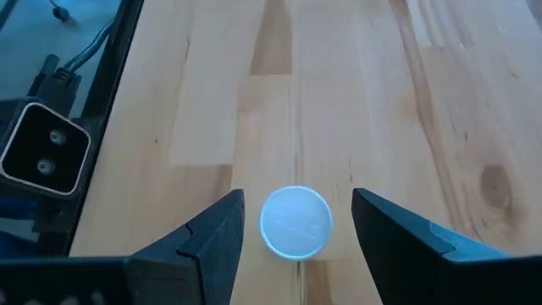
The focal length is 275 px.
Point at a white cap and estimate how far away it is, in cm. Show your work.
Location: (296, 221)
Opposite edges: (259, 223), (332, 223)
Size in the image = 332 − 259 = 73 px
Physical size ≈ 2.7 cm
Depth = focal length × physical size ÷ size in the image = 275 × 2.7 ÷ 73 = 10.2 cm
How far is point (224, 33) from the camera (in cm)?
22.1
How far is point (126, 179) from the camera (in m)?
0.18
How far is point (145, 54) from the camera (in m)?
0.22
